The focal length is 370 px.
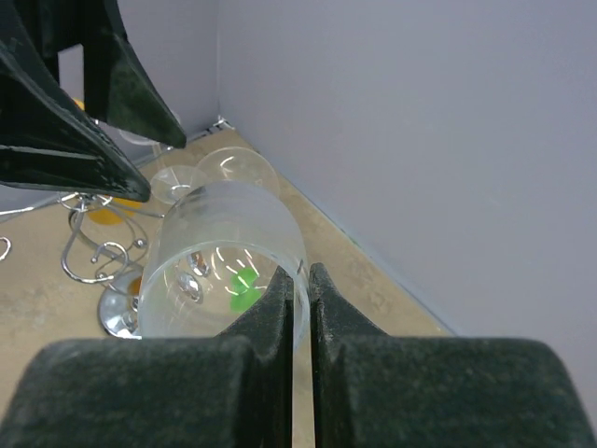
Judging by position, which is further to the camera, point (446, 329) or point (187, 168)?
point (446, 329)

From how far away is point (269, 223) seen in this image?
0.148 m

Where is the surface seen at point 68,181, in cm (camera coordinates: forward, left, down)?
(20.4, 13.3, -2.7)

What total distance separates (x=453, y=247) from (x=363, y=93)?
0.308m

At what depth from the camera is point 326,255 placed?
0.779 metres

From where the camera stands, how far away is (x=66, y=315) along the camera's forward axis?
619 millimetres

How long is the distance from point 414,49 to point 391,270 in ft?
1.408

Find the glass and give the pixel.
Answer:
[223, 252]

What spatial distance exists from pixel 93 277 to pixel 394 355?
74.9 centimetres

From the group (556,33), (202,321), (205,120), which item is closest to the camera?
(202,321)

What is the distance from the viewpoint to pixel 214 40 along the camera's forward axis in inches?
32.21

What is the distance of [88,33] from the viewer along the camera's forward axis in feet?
0.781

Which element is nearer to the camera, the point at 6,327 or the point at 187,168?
the point at 187,168

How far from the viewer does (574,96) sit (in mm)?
412

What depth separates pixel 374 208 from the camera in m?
0.732

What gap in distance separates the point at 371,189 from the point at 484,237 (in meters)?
0.224

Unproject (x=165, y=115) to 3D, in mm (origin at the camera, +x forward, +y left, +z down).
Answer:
(270, 103, -84)

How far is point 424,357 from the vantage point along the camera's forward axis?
33 mm
